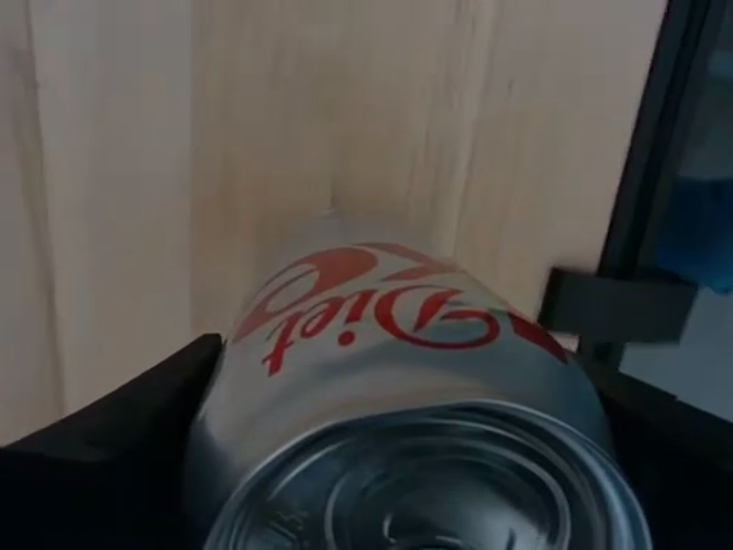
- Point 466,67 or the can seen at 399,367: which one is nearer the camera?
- The can seen at 399,367.
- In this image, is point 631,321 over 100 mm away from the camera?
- Yes.
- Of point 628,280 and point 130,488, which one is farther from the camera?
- Point 628,280.
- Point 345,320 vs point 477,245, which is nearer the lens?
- Point 345,320.
